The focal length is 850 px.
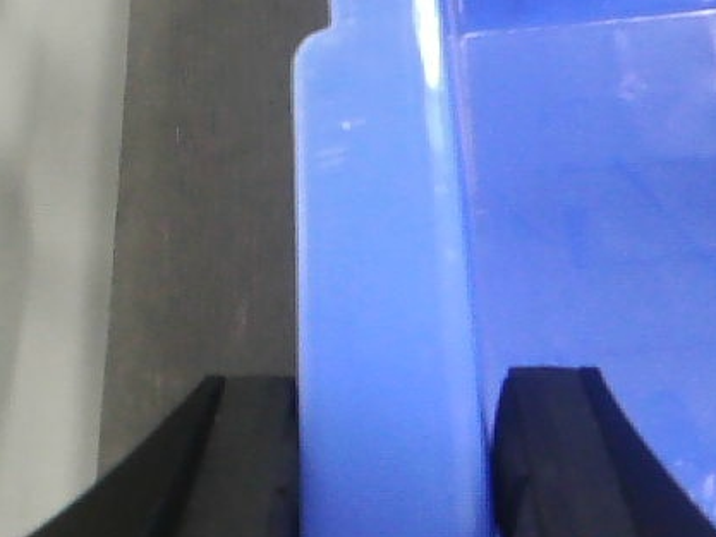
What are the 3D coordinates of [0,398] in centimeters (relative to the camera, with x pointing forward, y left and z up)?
(114.3, 45.9, -16.6)

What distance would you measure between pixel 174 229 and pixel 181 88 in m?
0.078

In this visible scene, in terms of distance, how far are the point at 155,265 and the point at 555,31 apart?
8.66 inches

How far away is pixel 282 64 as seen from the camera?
0.440 metres

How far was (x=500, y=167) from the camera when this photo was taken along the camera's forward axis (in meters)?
0.291

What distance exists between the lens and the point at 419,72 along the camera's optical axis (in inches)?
4.90

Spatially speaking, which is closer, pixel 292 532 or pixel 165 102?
pixel 292 532

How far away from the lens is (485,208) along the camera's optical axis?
28.7cm

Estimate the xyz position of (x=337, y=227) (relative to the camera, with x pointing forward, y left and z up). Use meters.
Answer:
(0.117, 0.003, 0.006)

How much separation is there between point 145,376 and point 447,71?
0.994ft

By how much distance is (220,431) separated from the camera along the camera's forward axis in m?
0.098

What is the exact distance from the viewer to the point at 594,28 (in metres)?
0.301

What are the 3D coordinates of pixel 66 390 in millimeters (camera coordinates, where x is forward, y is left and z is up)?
(1141, 376, -155)

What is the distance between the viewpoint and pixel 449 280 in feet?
0.376

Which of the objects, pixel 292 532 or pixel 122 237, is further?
pixel 122 237

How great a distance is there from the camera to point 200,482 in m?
0.090

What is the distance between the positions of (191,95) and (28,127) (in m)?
1.019

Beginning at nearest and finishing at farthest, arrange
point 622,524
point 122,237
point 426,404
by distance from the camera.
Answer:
point 622,524, point 426,404, point 122,237

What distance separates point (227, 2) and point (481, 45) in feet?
0.660

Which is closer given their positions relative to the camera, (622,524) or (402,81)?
(622,524)

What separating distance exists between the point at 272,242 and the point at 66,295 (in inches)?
33.88

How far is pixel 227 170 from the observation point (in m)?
0.425

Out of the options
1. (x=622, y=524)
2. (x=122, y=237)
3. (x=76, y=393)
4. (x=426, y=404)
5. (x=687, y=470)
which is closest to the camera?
(x=622, y=524)
